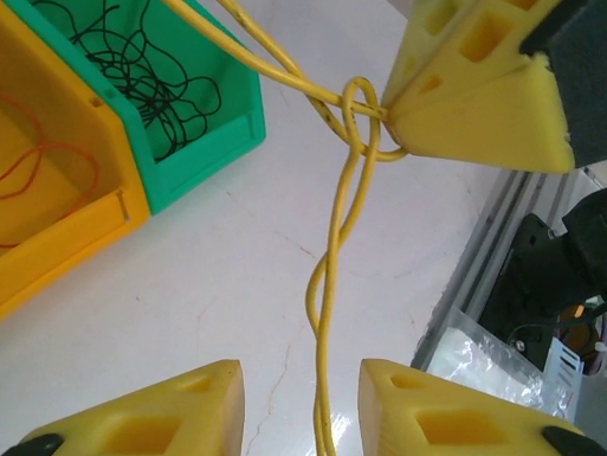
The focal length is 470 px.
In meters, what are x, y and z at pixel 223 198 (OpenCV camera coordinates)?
(-0.062, -0.023, 0.355)

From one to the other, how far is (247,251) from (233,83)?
0.412 ft

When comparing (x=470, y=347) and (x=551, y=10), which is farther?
(x=470, y=347)

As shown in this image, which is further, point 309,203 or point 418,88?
point 309,203

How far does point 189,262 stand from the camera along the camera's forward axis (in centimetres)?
31.7

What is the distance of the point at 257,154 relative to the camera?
1.288ft

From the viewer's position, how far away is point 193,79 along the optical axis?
0.342m

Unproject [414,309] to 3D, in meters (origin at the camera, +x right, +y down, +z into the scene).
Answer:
(0.093, 0.068, 0.394)

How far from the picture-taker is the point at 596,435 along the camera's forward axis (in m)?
0.430

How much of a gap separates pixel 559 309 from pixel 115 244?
39.4 cm

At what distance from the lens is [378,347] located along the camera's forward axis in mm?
358

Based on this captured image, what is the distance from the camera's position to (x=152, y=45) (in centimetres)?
36.1

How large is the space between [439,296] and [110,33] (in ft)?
1.153

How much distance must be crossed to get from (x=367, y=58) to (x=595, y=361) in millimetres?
407

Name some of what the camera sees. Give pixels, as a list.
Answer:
- knot (357,117)

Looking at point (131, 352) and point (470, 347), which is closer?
point (131, 352)

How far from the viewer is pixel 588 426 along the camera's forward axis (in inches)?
16.96

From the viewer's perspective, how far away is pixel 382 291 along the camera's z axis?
386 millimetres
